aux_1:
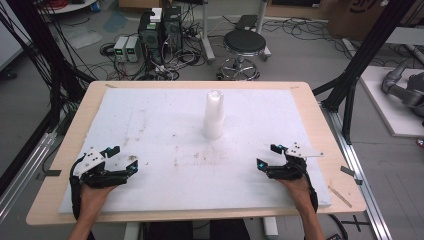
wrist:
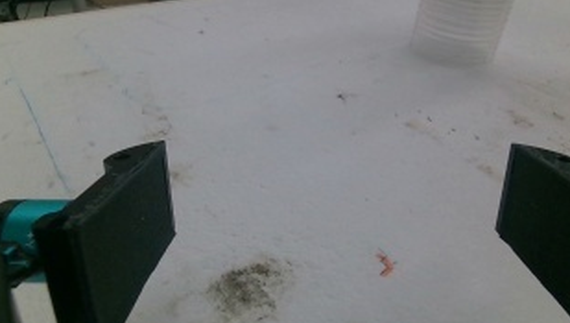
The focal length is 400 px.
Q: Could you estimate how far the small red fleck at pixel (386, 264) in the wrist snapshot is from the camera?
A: around 16.0 cm
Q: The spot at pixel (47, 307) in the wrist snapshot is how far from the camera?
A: around 13.2 cm
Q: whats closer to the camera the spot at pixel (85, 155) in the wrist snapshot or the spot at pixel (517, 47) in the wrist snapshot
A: the spot at pixel (85, 155) in the wrist snapshot
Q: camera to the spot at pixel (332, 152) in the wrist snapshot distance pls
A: around 21.9 cm
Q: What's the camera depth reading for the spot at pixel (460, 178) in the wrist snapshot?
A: around 20.6 cm
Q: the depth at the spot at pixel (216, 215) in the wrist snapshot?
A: around 17.9 cm
